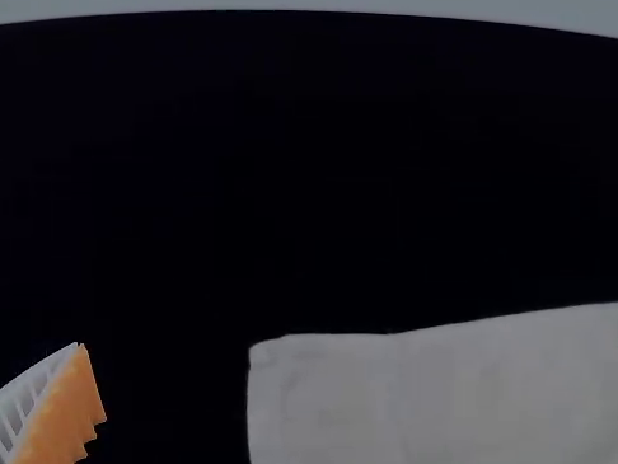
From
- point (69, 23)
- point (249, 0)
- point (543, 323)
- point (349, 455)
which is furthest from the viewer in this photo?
point (249, 0)

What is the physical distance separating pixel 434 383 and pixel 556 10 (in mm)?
596

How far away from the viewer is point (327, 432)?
1.181ft

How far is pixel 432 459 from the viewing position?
0.355 m

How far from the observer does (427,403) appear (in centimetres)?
38.0

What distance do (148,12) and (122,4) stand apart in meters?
0.045

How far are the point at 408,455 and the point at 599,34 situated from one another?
62.9 cm

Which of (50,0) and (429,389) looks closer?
(429,389)

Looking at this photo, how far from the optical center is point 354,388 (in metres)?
0.381

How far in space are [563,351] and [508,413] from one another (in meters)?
0.067

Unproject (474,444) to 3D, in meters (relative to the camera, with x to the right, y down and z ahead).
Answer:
(0.090, 0.117, 0.364)

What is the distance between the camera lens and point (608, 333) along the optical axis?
431 millimetres

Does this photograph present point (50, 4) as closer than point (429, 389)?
No

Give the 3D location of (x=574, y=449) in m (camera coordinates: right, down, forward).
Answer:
(0.151, 0.126, 0.365)

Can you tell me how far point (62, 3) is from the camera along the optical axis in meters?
0.670

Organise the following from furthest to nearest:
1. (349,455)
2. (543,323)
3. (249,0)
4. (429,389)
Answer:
1. (249,0)
2. (543,323)
3. (429,389)
4. (349,455)

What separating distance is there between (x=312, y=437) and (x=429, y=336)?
4.02 inches

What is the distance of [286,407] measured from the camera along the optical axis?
368mm

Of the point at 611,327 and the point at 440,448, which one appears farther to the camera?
the point at 611,327

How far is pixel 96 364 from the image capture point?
1.214ft

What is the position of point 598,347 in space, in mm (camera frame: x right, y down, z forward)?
(188, 75, 421)

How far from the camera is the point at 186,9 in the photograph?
0.664m

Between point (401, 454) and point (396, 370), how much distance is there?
55 millimetres
